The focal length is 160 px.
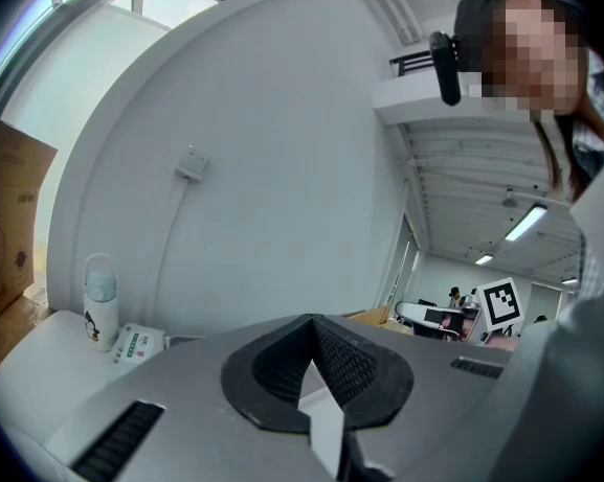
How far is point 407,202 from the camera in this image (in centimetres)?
224.1

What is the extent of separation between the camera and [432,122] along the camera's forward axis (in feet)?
3.477

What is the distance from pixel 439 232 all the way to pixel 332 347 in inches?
176.96

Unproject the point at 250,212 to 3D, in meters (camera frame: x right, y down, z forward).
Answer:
(-0.192, -0.106, 0.572)

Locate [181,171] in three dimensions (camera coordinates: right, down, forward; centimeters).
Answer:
(-35.3, -20.2, 37.8)

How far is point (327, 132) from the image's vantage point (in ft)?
2.412

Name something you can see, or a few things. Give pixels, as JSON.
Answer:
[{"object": "ceiling lamp", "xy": [524, 224]}]

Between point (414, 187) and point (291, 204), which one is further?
point (414, 187)

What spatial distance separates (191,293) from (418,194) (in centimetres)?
278.5

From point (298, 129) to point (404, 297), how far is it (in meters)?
5.400

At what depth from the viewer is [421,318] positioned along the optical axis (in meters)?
0.188

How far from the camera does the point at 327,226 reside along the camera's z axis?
871 millimetres

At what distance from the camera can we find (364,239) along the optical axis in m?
1.219

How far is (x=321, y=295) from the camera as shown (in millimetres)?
965

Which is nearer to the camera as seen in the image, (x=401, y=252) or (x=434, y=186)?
(x=434, y=186)

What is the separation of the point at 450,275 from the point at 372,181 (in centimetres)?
472.9

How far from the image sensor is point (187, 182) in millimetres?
414

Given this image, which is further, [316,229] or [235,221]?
[316,229]
